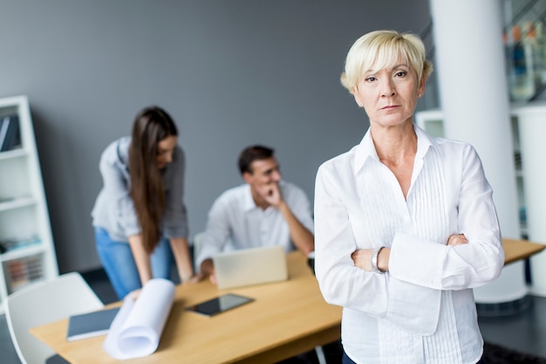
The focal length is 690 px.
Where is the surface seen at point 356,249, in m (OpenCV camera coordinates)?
(0.22, 0.18, 1.82)

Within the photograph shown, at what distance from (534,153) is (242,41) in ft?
13.9

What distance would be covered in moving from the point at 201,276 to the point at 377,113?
1.96 m

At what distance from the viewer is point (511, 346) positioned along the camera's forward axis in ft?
13.3

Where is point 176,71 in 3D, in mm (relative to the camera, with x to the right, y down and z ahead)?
(-1067, -1226, 7637)

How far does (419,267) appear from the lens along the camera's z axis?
1696 mm

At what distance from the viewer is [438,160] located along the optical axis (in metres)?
1.80

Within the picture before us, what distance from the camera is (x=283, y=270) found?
3258 mm

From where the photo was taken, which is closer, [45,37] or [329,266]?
[329,266]

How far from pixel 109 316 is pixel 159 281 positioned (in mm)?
261

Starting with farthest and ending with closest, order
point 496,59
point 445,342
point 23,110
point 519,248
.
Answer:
point 23,110, point 496,59, point 519,248, point 445,342

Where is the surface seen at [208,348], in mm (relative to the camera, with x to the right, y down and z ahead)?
(-231, 592, 2451)

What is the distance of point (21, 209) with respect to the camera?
6.52 metres

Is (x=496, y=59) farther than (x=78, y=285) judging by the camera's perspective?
Yes

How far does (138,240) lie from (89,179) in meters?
3.72

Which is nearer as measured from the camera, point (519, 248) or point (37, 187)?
point (519, 248)

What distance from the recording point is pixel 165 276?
153 inches

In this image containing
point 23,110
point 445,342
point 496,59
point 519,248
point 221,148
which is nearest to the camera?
point 445,342

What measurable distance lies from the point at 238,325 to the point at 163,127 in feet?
3.83

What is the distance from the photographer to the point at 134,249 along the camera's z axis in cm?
359

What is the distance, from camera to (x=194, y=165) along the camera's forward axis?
7.79m

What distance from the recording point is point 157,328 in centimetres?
256

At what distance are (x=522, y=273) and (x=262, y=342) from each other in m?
2.94
